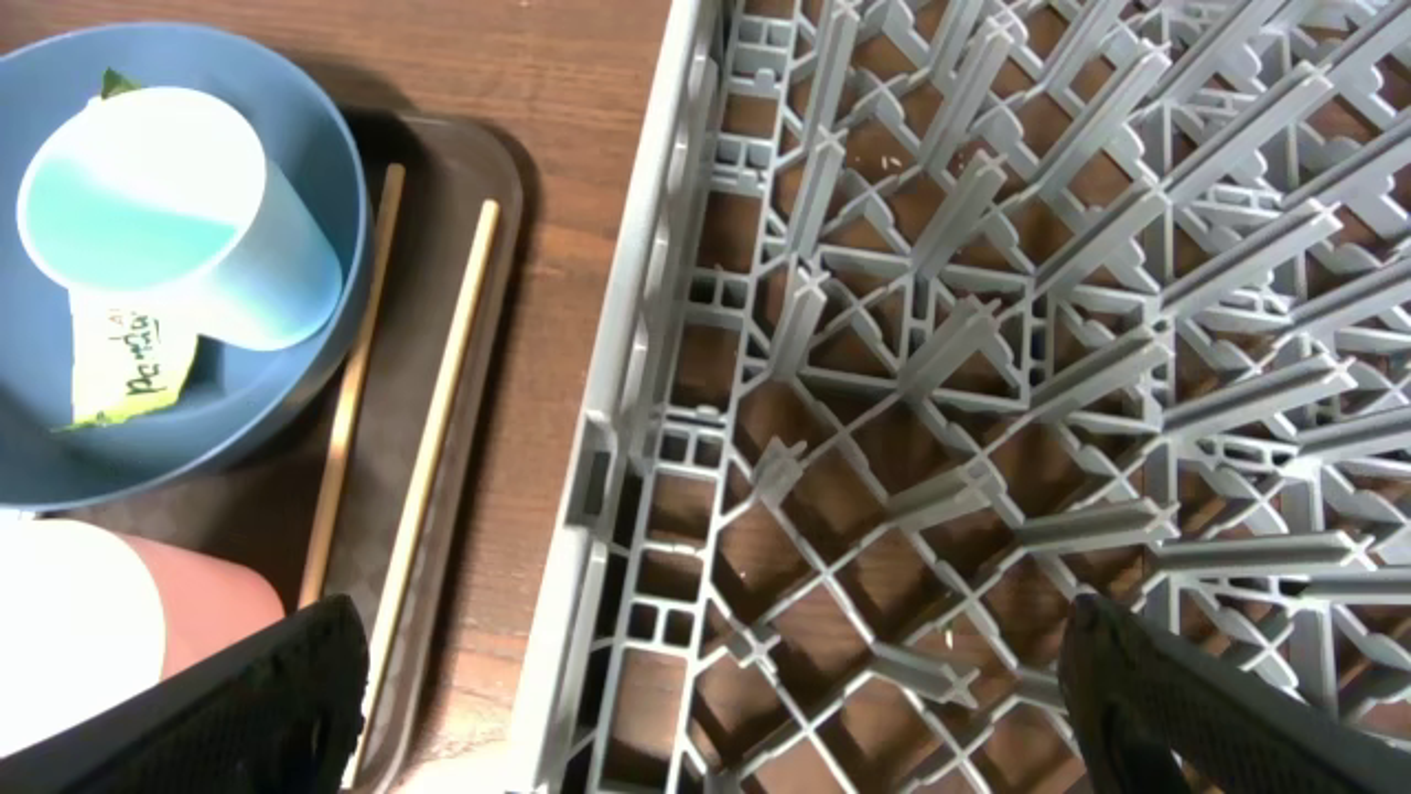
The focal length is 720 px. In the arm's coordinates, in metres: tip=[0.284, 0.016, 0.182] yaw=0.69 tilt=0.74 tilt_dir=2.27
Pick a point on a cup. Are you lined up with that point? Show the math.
Cup: at (168, 228)
Where the gripper would land if lowered straight down: (702, 636)
Gap right in the picture ≈ -0.199 m
Gap up in the picture ≈ 0.142 m
Picture right, in the arm's axes = (cos(yaw), sin(yaw)) = (cos(0.69), sin(0.69)) = (0.771, 0.637)
Picture up, in the arm's axes = (-sin(yaw), cos(yaw)) = (-0.637, 0.771)
Move = gap right · picture right + gap up · picture up = -0.199 · (0.771, 0.637) + 0.142 · (-0.637, 0.771) = (-0.244, -0.017) m
New position = tip + move = (0.284, 0.016) + (-0.244, -0.017) = (0.040, -0.001) m
Length of the move = √((-0.244)² + (-0.017)²) = 0.245 m
Lined up (within 0.02 m)? 0.245 ≥ 0.02, so no
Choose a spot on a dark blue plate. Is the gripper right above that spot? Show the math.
Dark blue plate: at (67, 470)
Where the gripper would land if lowered straight down: (702, 636)
Gap right in the picture ≈ -0.242 m
Gap up in the picture ≈ 0.057 m
Picture right, in the arm's axes = (cos(yaw), sin(yaw)) = (cos(0.69), sin(0.69)) = (0.771, 0.637)
Picture up, in the arm's axes = (-sin(yaw), cos(yaw)) = (-0.637, 0.771)
Move = gap right · picture right + gap up · picture up = -0.242 · (0.771, 0.637) + 0.057 · (-0.637, 0.771) = (-0.223, -0.110) m
New position = tip + move = (0.284, 0.016) + (-0.223, -0.110) = (0.061, -0.094) m
Length of the move = √((-0.223)² + (-0.110)²) = 0.249 m
Lined up (within 0.02 m)? 0.249 ≥ 0.02, so no
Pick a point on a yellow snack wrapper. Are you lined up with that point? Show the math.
Yellow snack wrapper: at (135, 349)
Where the gripper would land if lowered straight down: (702, 636)
Gap right in the picture ≈ -0.232 m
Gap up in the picture ≈ 0.109 m
Picture right, in the arm's axes = (cos(yaw), sin(yaw)) = (cos(0.69), sin(0.69)) = (0.771, 0.637)
Picture up, in the arm's axes = (-sin(yaw), cos(yaw)) = (-0.637, 0.771)
Move = gap right · picture right + gap up · picture up = -0.232 · (0.771, 0.637) + 0.109 · (-0.637, 0.771) = (-0.248, -0.064) m
New position = tip + move = (0.284, 0.016) + (-0.248, -0.064) = (0.036, -0.048) m
Length of the move = √((-0.248)² + (-0.064)²) = 0.256 m
Lined up (within 0.02 m)? 0.256 ≥ 0.02, so no
